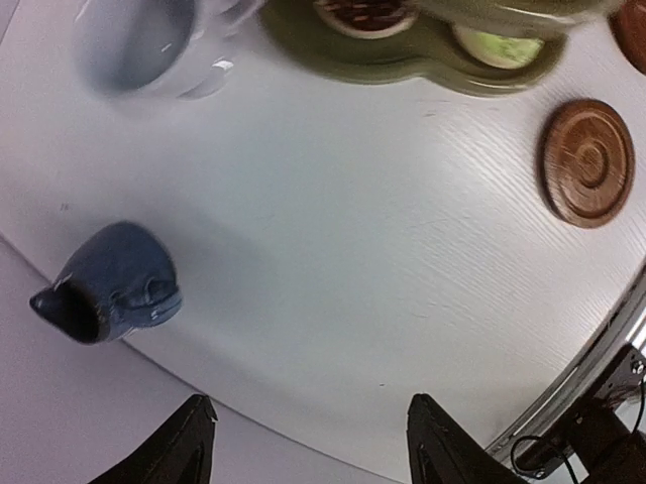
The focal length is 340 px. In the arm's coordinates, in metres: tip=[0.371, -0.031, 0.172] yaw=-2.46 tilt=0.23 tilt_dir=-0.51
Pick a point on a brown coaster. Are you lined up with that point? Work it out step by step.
Brown coaster: at (588, 155)
Going straight down, the gripper lands at: (332, 255)
Gap right in the picture ≈ 0.213 m
Gap up in the picture ≈ 0.088 m
Picture right, in the arm's axes = (cos(yaw), sin(yaw)) = (cos(-2.46), sin(-2.46)) = (-0.777, -0.630)
Picture up, in the arm's axes = (-sin(yaw), cos(yaw)) = (0.630, -0.777)
Move = gap right · picture right + gap up · picture up = 0.213 · (-0.777, -0.630) + 0.088 · (0.630, -0.777) = (-0.110, -0.203) m
New position = tip + move = (0.371, -0.031) + (-0.110, -0.203) = (0.261, -0.234) m
Length of the move = √((-0.110)² + (-0.203)²) = 0.231 m
Lined up (within 0.02 m)? 0.231 ≥ 0.02, so no
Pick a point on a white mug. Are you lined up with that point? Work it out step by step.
White mug: at (137, 47)
Going straight down, the gripper lands at: (332, 255)
Gap right in the picture ≈ -0.124 m
Gap up in the picture ≈ 0.152 m
Picture right, in the arm's axes = (cos(yaw), sin(yaw)) = (cos(-2.46), sin(-2.46)) = (-0.777, -0.630)
Picture up, in the arm's axes = (-sin(yaw), cos(yaw)) = (0.630, -0.777)
Move = gap right · picture right + gap up · picture up = -0.124 · (-0.777, -0.630) + 0.152 · (0.630, -0.777) = (0.192, -0.040) m
New position = tip + move = (0.371, -0.031) + (0.192, -0.040) = (0.563, -0.071) m
Length of the move = √(0.192² + (-0.040)²) = 0.196 m
Lined up (within 0.02 m)? 0.196 ≥ 0.02, so no
